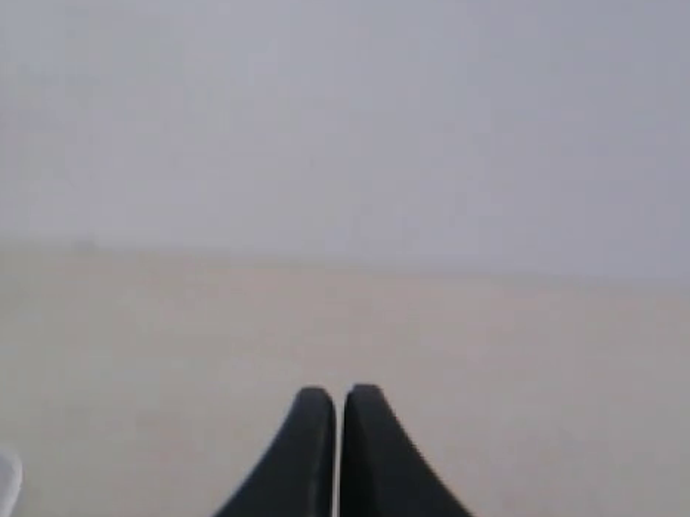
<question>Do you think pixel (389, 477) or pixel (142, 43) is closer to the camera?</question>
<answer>Pixel (389, 477), I think.</answer>
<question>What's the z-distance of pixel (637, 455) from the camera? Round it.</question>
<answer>Depth: 0.49 m.</answer>
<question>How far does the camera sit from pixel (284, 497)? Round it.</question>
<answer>Close to 0.08 m.</answer>
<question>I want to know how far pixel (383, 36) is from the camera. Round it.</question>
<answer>Somewhere near 0.63 m.</answer>
